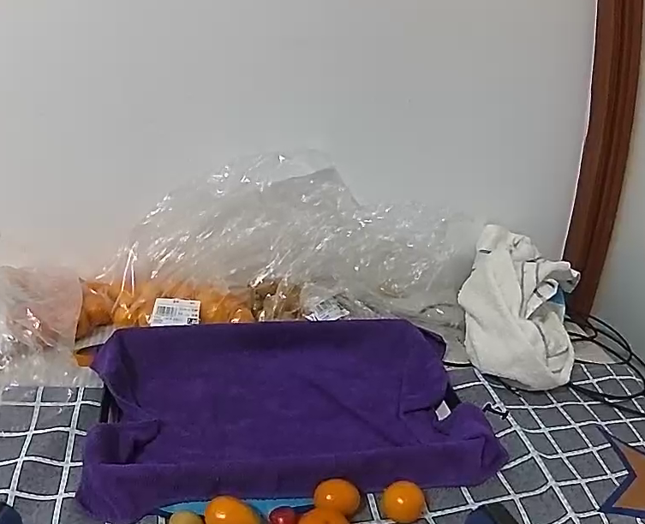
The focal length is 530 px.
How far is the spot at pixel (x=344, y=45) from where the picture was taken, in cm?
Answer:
63.8 cm
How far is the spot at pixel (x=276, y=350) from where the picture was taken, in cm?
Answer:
56.4 cm
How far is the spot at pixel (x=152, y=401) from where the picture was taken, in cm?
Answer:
47.2 cm
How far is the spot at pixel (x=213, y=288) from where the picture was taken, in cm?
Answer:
63.8 cm
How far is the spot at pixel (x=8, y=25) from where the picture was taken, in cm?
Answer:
51.2 cm
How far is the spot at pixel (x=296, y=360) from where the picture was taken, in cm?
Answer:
56.1 cm
